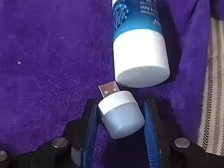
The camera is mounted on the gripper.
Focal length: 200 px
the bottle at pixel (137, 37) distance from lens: 12.1 cm
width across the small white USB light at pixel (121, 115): 2.1 cm
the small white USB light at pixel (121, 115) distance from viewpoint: 10.3 cm
